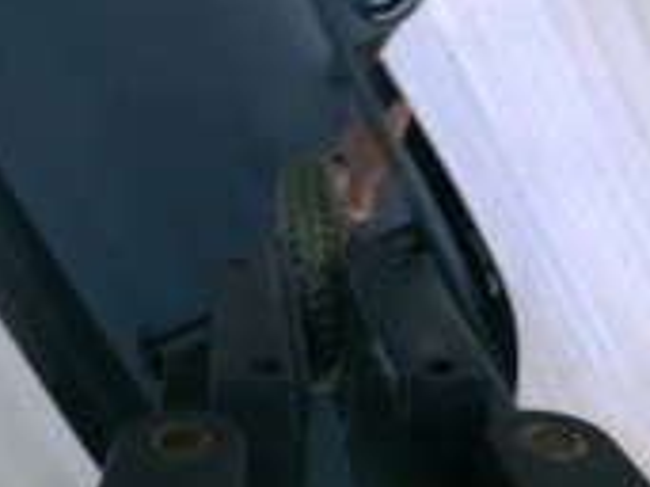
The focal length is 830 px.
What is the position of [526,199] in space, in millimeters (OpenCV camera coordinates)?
(69, -15, 297)

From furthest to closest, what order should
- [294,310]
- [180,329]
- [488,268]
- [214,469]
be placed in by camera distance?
[180,329], [488,268], [294,310], [214,469]

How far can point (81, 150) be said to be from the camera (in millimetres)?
291

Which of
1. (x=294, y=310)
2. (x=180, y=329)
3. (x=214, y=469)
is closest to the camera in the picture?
(x=214, y=469)

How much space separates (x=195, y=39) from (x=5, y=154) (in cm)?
8.1

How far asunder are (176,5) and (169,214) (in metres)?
0.073

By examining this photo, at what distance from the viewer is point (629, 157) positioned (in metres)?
0.294

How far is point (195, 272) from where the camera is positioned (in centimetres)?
29.8

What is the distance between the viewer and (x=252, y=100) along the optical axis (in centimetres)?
28.7

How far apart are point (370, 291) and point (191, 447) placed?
31 millimetres

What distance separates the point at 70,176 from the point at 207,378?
225 millimetres

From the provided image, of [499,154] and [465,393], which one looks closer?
[465,393]

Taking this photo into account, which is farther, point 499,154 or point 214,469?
point 499,154

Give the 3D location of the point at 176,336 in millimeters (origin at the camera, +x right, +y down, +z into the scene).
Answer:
(-55, 35, 301)

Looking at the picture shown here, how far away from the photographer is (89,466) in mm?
313

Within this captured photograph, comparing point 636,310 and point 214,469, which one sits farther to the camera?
point 636,310

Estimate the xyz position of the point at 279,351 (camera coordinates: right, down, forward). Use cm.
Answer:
(-0.5, 1.1, 8.2)

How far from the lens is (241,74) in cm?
28.6

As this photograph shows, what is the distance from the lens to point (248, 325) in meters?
0.087

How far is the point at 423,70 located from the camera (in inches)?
11.40

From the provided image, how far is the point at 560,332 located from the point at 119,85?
0.590ft

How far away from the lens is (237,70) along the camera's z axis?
28.6cm
